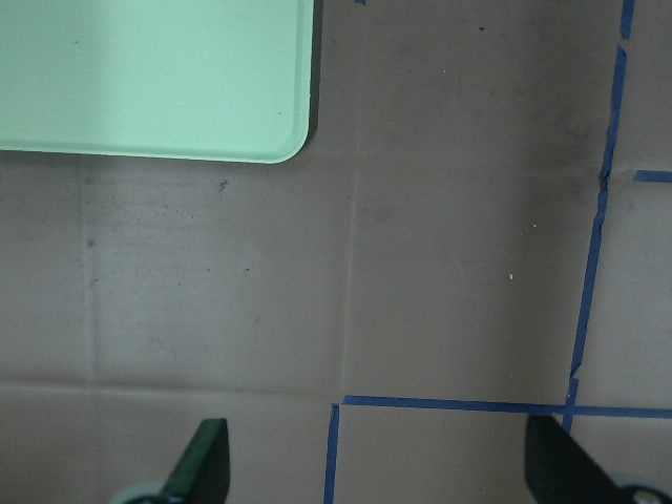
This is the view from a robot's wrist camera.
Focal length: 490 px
Looking through the camera, point (455, 407) is about 19 inches away.
Looking at point (185, 109) and point (305, 480), the one further back is point (305, 480).
The camera sees point (160, 172) at a depth of 18 inches.
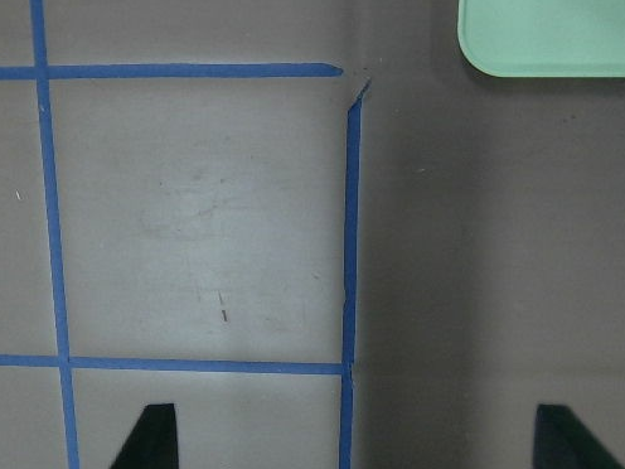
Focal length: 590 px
Looking through the camera, point (208, 322) is about 19 inches away.
The camera sees point (95, 133) at a depth of 18 inches.
